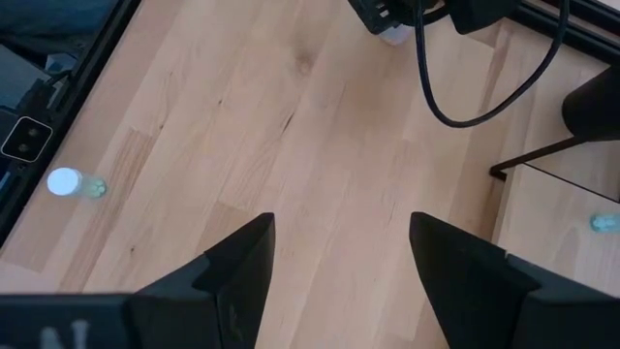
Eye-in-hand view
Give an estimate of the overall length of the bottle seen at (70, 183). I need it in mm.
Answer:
60 mm.
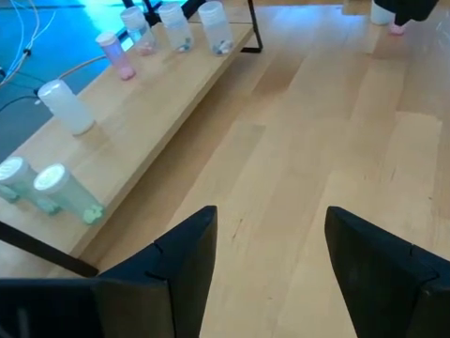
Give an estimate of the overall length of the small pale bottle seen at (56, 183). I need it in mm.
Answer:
67 mm.
